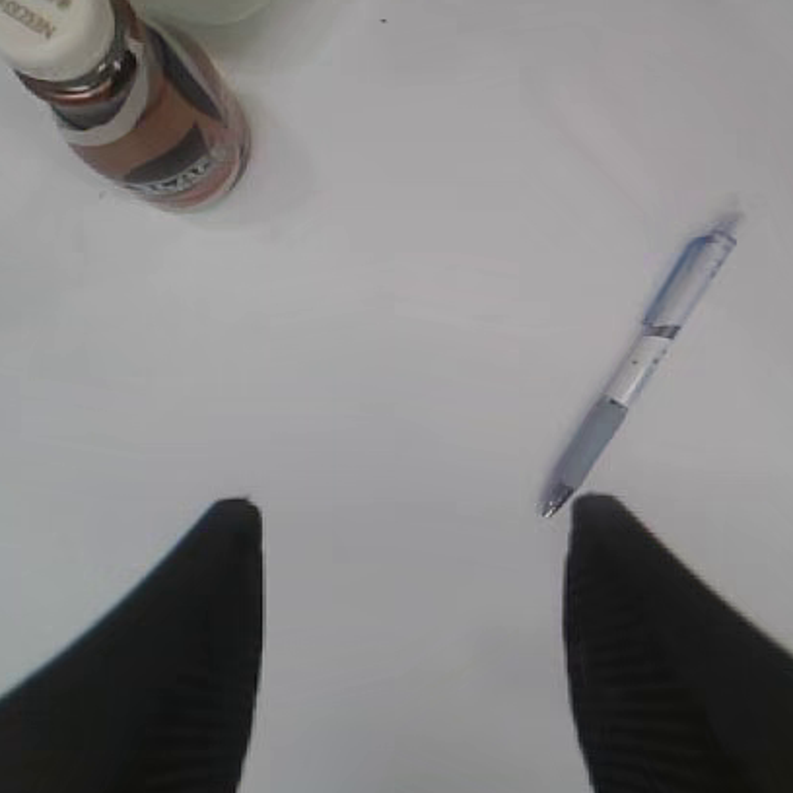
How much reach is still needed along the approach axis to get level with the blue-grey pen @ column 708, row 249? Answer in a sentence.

Counting only the direction the gripper points, the blue-grey pen @ column 708, row 249 is ahead of the jaw tips by 27.9 cm.

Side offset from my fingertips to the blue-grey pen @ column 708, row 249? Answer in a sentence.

Lining my fingers up with the blue-grey pen @ column 708, row 249 takes a sideways move of 12.4 cm to the right.

